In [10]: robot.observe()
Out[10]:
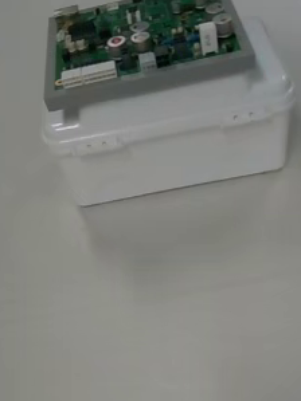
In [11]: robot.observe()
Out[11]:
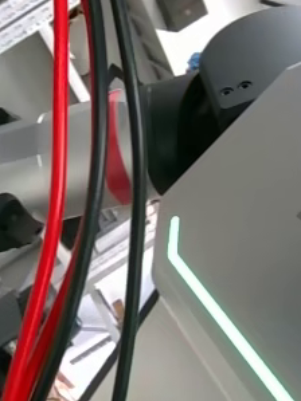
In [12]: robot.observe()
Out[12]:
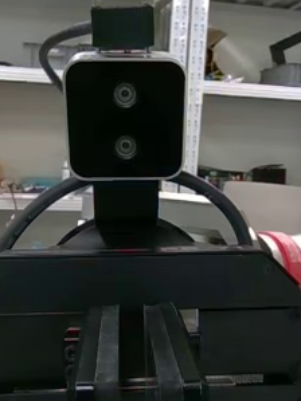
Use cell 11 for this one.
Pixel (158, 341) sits 239 millimetres from the camera.
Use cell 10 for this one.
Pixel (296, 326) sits 452 millimetres from the camera.
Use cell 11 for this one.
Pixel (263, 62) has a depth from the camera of 309 millimetres.
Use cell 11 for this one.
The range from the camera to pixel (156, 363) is 232 millimetres.
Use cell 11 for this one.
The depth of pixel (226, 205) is 237 millimetres.
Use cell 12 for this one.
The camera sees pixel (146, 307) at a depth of 170 millimetres.
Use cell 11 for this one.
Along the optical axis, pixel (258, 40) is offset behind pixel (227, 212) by 90 millimetres.
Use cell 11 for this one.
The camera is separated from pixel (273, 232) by 205 millimetres.
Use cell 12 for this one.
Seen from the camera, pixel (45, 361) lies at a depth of 175 millimetres.
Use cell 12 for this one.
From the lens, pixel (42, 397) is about 172 millimetres away.
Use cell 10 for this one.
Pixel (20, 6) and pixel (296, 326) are 858 millimetres apart.
